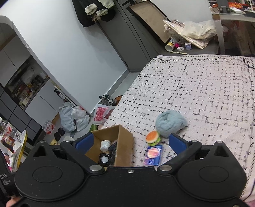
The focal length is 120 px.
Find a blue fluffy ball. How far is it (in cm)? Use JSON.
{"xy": [170, 123], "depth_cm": 32.8}
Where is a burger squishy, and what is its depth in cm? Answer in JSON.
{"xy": [153, 137], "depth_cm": 35.7}
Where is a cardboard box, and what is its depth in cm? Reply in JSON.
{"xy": [125, 143], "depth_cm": 37.1}
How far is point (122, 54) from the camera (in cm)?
164.3
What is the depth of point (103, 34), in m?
1.42
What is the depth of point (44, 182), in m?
0.04
